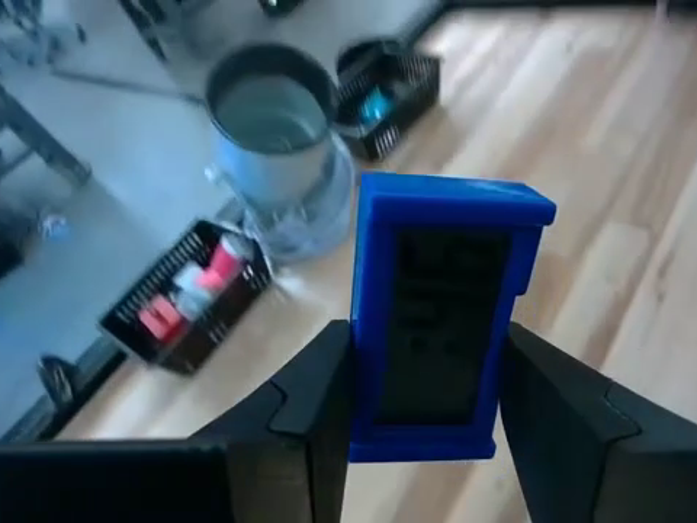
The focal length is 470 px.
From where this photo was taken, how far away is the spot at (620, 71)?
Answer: Roughly 52.3 cm.
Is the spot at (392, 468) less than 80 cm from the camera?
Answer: Yes.
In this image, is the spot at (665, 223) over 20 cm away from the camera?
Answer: Yes.
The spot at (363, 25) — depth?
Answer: Roughly 284.9 cm.
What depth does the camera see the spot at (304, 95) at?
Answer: Roughly 45.0 cm.
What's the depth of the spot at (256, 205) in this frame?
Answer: Roughly 48.0 cm.
